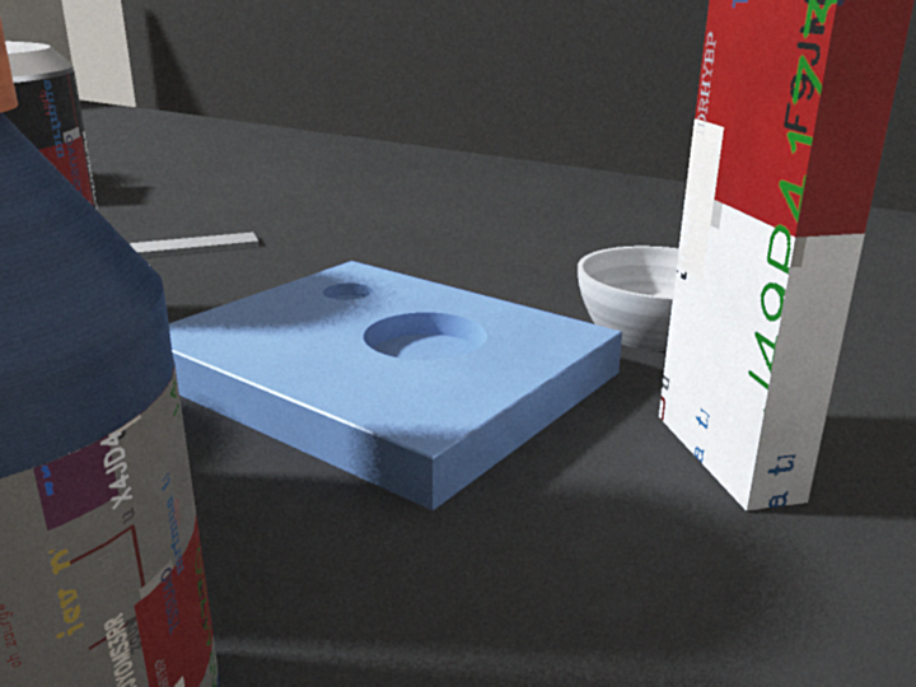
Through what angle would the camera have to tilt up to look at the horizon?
About 23 deg.
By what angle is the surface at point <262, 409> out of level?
About 90 deg.
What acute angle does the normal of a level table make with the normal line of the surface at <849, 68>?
About 90 deg.
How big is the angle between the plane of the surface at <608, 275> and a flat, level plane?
About 71 deg.
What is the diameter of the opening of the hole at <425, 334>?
About 4.6 cm.
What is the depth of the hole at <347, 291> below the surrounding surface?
About 0.5 cm.
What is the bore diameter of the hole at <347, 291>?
About 2.1 cm.
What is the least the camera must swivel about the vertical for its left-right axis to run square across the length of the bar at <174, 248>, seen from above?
About 68 deg.
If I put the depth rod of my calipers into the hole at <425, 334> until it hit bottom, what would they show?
About 0.9 cm.
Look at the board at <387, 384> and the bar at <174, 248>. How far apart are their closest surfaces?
About 10.0 cm.
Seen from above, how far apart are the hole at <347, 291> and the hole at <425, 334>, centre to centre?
About 5.8 cm.
